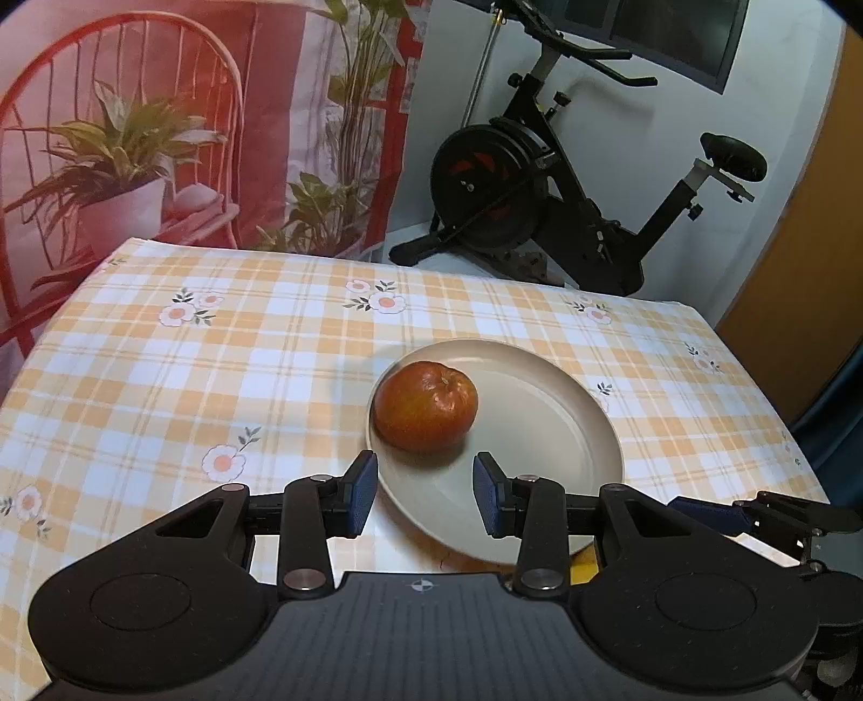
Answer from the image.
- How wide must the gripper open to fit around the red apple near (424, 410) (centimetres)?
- It's about 7 cm across.
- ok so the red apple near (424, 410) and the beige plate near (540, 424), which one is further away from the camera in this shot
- The beige plate is further away.
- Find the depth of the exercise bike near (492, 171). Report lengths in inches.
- That's 49 in.
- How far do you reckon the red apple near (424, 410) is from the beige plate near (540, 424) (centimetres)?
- About 12 cm.
